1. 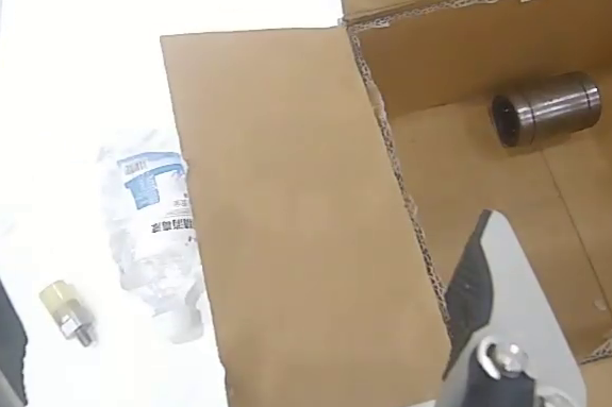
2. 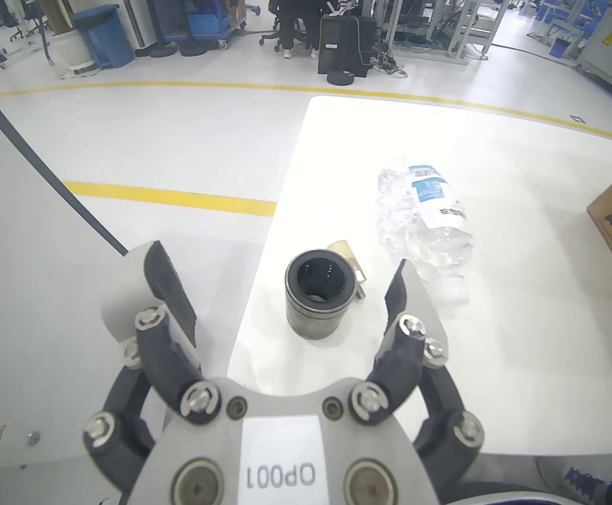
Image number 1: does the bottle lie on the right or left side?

Left

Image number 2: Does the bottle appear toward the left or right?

Right

